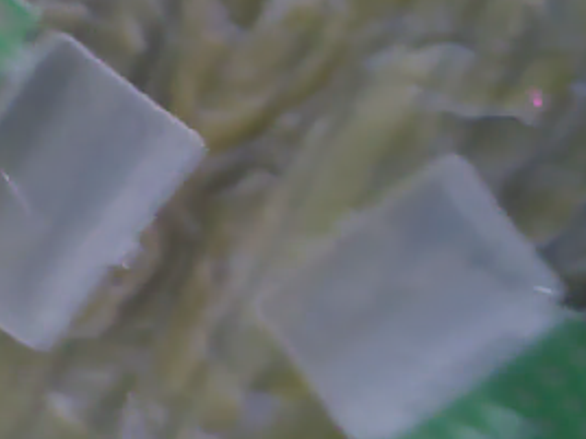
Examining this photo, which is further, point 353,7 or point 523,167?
point 523,167

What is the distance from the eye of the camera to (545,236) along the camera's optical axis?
0.64 meters

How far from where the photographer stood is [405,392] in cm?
53.3

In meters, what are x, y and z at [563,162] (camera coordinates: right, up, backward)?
(0.162, 0.035, -0.634)

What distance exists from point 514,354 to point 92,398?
241 millimetres

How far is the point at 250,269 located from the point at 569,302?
0.681 ft

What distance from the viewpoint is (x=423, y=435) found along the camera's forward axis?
503mm

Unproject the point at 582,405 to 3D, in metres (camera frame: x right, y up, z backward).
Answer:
(0.140, -0.091, -0.513)

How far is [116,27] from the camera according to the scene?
541mm

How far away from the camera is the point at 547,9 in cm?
61.1

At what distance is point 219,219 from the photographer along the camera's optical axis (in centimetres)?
58.2

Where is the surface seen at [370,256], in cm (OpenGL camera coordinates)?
(4.6, -2.3, -61.2)

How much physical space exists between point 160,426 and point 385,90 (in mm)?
243

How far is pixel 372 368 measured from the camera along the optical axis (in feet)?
1.97

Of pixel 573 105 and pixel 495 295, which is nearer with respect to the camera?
pixel 495 295

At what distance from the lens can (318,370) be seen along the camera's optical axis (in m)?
0.61

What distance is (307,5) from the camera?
569 mm

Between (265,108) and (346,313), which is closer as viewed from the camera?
(265,108)

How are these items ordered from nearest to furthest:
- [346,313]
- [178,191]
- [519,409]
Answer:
1. [519,409]
2. [178,191]
3. [346,313]

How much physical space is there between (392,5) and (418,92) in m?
0.05

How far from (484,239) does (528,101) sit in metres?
0.10

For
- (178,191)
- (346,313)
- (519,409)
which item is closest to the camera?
(519,409)

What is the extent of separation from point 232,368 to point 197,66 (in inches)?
7.24
